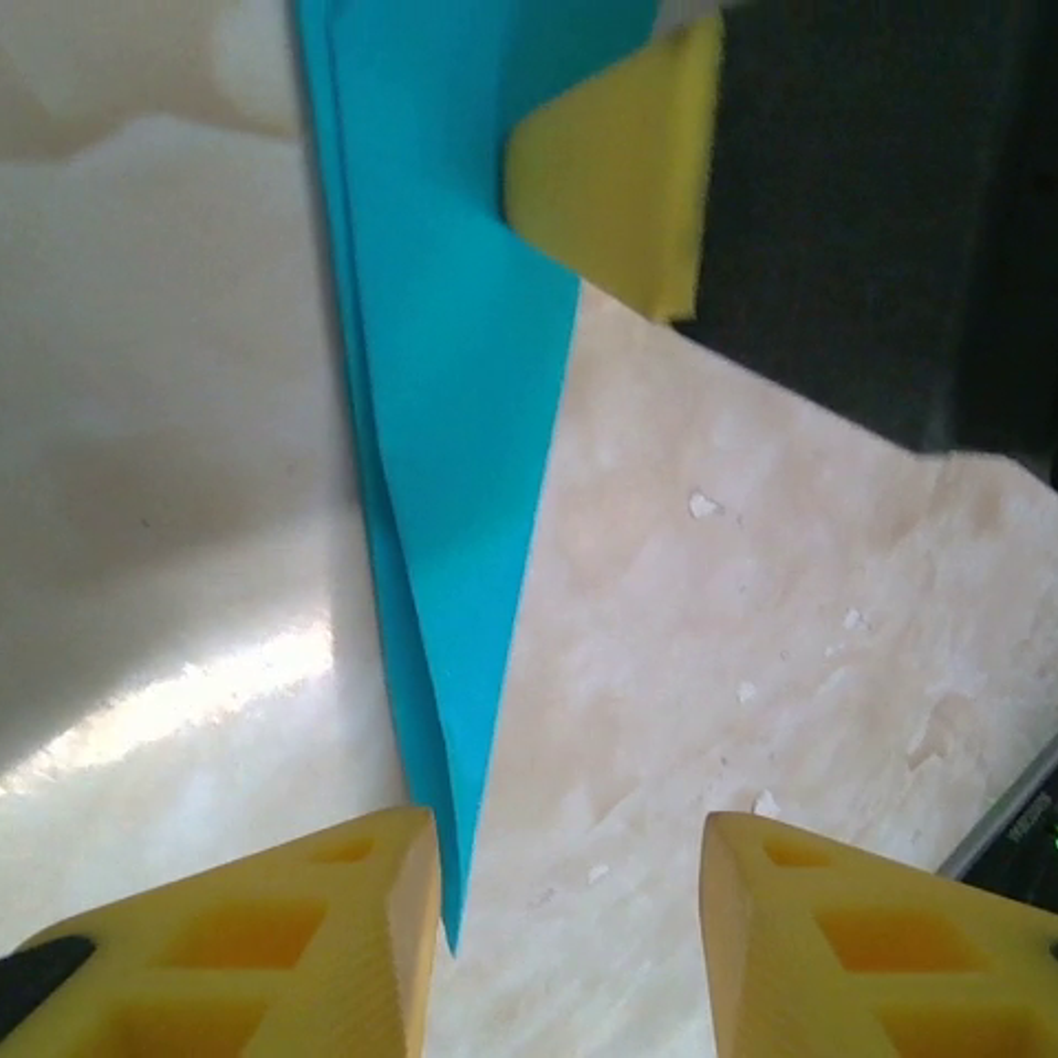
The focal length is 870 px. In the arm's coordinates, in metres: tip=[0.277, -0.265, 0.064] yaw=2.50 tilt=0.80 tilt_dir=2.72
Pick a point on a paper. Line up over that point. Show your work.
Paper: pixel (450, 397)
Going straight down, the gripper lands at: (331, 697)
Error right in the picture: about 0.021 m
Error up in the picture: about 0.043 m
Picture right, in the arm's axes = (cos(yaw), sin(yaw)) = (cos(2.50), sin(2.50)) = (-0.801, 0.598)
Picture up, in the arm's axes = (-sin(yaw), cos(yaw)) = (-0.598, -0.801)
Move = error right * picture right + error up * picture up = 0.021 * (-0.801, 0.598) + 0.043 * (-0.598, -0.801) = (-0.043, -0.022) m
New position = tip + move = (0.277, -0.265) + (-0.043, -0.022) = (0.234, -0.287) m
Distance to move = sqrt((-0.043)^2 + (-0.022)^2) = 0.048 m
Already lined up (within 0.02 m)? 0.048 >= 0.02, so no
